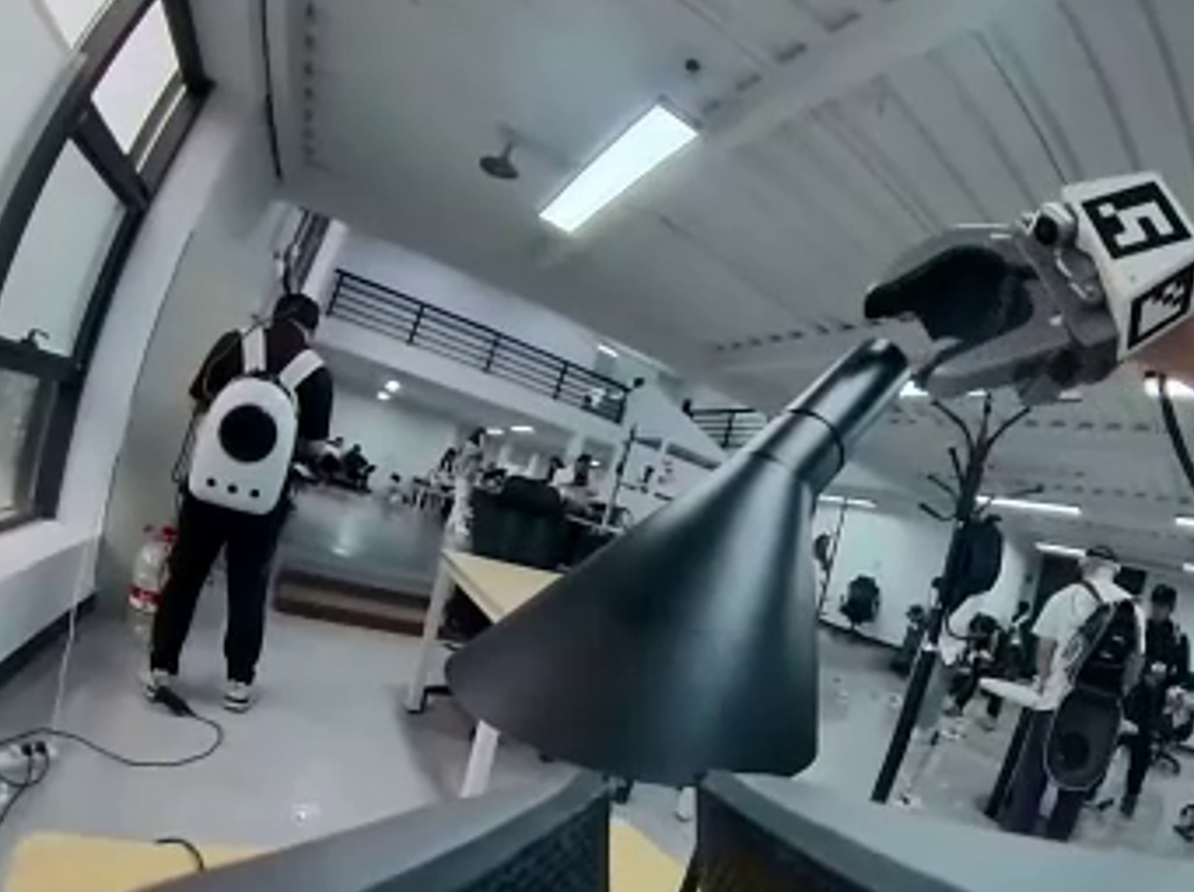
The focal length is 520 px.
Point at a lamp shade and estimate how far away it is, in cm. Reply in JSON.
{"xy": [667, 659], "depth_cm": 16.9}
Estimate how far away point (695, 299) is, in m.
3.812
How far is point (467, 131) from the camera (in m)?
2.366
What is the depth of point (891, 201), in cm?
212.3
